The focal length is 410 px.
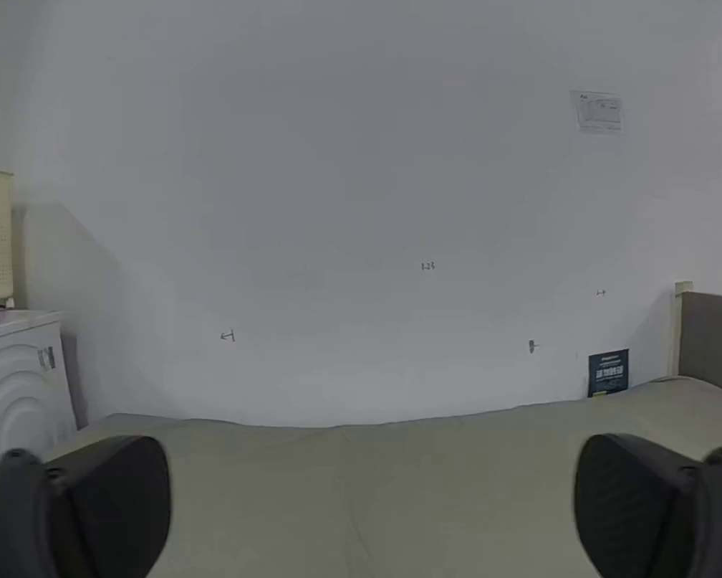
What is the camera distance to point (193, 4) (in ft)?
3.83

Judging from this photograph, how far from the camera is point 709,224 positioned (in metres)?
1.22

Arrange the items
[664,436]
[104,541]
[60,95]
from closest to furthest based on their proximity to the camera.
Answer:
[104,541] → [664,436] → [60,95]

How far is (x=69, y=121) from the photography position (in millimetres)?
1208

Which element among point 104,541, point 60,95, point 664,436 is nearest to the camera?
point 104,541

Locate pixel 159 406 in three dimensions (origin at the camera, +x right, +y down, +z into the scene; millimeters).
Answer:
(-699, 421, 1281)

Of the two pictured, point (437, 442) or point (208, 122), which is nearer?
point (437, 442)

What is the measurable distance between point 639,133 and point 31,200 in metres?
2.35

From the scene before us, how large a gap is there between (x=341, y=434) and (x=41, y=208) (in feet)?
4.51

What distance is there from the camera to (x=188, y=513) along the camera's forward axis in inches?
27.59

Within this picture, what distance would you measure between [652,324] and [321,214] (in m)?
1.25

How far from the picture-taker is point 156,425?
113.5 centimetres

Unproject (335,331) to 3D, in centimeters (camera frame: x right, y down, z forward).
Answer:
(-7.9, 13.3, 125.6)

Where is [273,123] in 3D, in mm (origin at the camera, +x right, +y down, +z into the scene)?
(-283, -524, 1211)

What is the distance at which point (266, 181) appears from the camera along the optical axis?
4.024 ft

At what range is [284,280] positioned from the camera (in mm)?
1249

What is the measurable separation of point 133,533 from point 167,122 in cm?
143.3

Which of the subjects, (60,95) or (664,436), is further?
(60,95)

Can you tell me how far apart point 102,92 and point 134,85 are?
0.475ft

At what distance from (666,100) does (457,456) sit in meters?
1.52

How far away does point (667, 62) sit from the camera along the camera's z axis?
3.847 feet

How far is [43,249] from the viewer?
4.107 feet

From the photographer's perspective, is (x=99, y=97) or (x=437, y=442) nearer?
(x=437, y=442)
